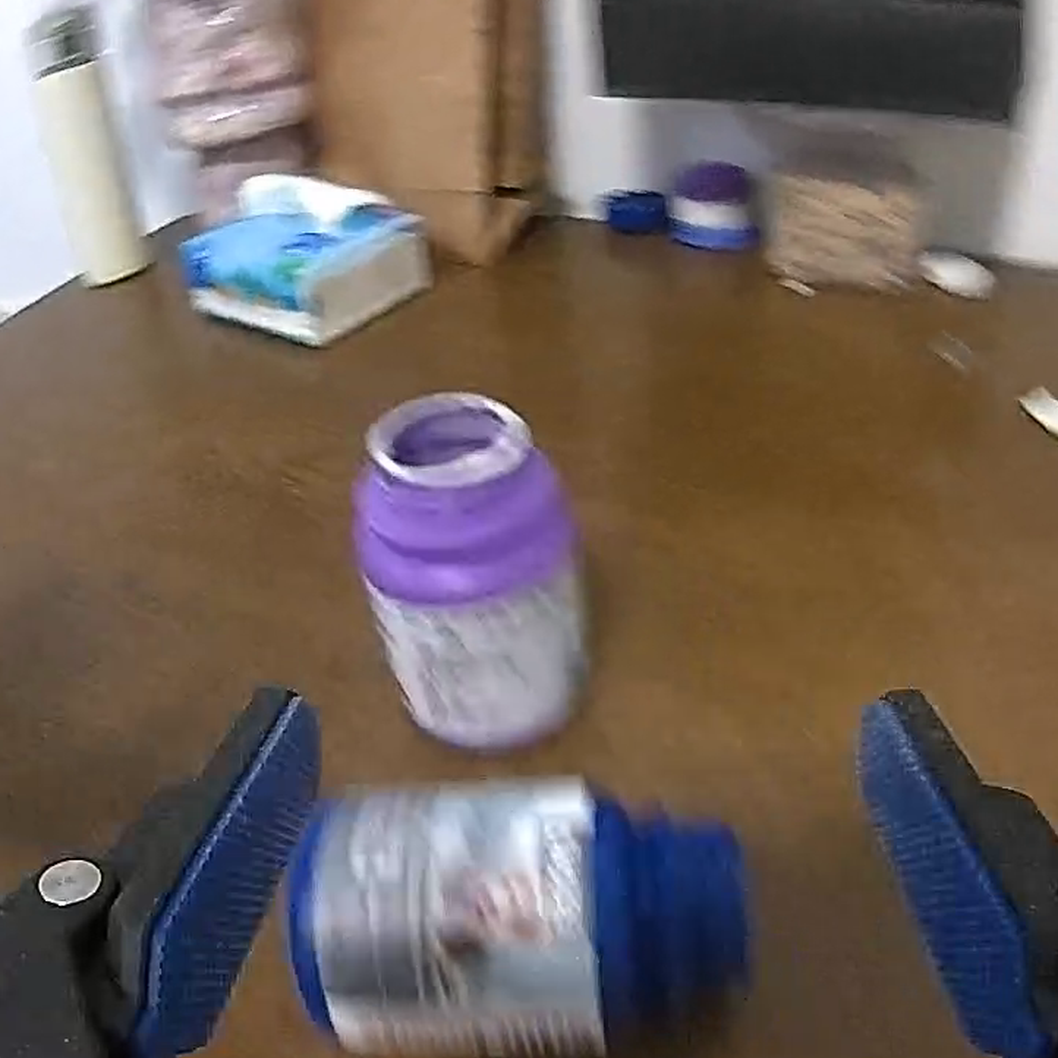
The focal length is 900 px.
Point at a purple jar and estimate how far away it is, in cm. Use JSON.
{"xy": [460, 516], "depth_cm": 23.2}
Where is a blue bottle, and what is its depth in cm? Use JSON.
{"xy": [460, 920], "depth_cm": 16.7}
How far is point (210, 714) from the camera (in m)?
0.291
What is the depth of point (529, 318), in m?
0.537
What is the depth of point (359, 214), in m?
0.525
